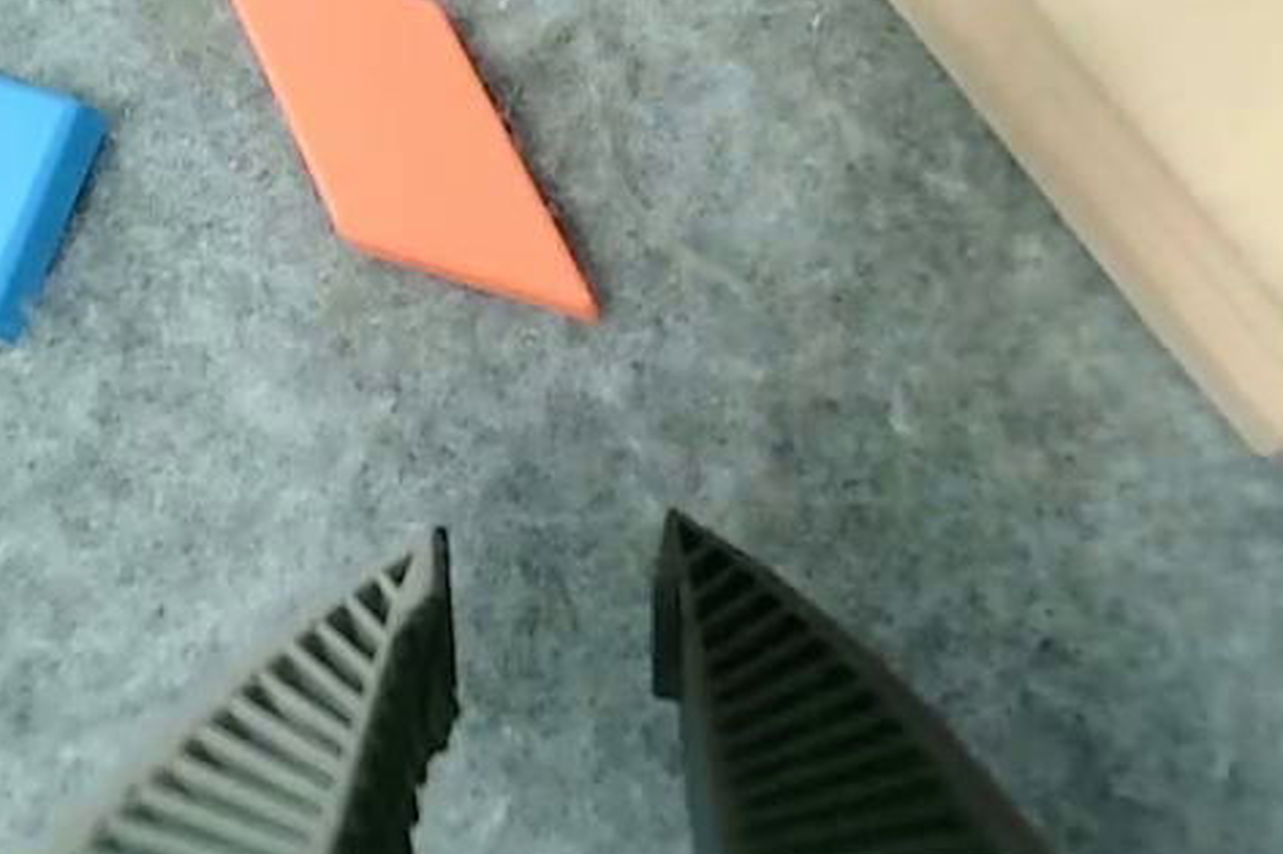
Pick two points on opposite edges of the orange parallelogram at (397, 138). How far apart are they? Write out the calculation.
Physical size ≈ 2.6 cm
Endpoints: (316, 182), (487, 91)
Size in pixels = √((487 − 316)² + (182 − 91)²) = 194 px
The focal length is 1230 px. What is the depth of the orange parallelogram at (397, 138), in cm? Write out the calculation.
Depth = focal length × physical size ÷ size in pixels = 1230 × 2.6 ÷ 194 = 16.5 cm
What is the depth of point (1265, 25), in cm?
16.1
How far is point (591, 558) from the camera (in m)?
0.160
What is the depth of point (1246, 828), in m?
0.148
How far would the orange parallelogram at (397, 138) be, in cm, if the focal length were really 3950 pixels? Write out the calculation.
Depth = focal length × physical size ÷ size in pixels = 3950 × 2.6 ÷ 194 = 52.9 cm
